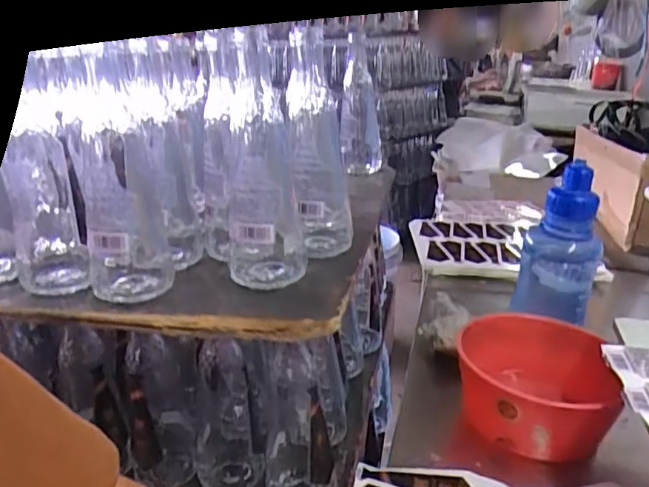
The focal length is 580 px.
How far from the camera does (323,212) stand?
1.768ft

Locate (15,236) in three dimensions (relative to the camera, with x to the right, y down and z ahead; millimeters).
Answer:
(-277, -6, 520)

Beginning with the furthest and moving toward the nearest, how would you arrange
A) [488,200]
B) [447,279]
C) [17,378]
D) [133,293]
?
[488,200]
[447,279]
[133,293]
[17,378]

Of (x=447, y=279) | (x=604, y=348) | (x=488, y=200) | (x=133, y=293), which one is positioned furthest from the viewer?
(x=488, y=200)

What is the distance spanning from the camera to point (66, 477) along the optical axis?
0.287 metres

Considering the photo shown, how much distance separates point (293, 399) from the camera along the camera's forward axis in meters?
0.533

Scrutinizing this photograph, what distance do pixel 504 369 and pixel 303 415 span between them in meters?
0.275

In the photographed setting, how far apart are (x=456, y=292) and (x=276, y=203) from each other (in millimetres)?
543

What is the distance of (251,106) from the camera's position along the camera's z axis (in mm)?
480

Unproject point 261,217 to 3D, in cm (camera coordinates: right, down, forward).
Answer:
(-5.0, -2.0, 46.2)

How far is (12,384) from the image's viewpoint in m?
0.278

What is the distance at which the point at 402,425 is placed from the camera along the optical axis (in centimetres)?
74.1

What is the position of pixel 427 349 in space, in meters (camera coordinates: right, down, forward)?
(0.129, 0.133, 0.725)

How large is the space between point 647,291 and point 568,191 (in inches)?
15.86

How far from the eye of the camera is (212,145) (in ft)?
1.763

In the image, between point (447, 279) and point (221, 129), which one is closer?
point (221, 129)

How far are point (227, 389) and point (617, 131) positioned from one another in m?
1.517

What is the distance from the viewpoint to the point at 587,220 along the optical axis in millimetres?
688

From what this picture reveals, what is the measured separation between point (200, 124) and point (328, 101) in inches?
4.97

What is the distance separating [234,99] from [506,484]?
1.390 feet

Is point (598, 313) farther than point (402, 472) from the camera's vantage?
Yes

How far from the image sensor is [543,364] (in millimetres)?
668

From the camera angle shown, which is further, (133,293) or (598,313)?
(598,313)
